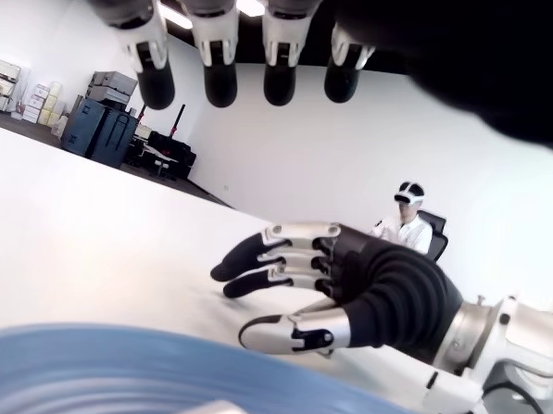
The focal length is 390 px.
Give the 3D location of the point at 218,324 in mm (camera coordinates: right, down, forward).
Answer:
(-32, 65, 207)

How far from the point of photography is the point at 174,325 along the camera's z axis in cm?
17.9

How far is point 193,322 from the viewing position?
194 millimetres

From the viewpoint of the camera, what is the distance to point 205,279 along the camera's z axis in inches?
10.93

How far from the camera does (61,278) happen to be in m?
0.162

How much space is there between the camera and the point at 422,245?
7.914 feet

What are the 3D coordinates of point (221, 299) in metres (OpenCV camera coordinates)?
(-0.036, 0.061, 0.250)

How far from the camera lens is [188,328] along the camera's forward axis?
184mm

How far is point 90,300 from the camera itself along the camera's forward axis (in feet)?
0.518

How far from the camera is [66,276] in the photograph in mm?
167

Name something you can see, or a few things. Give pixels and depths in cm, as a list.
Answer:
- seated person (405, 222): 245.8 cm
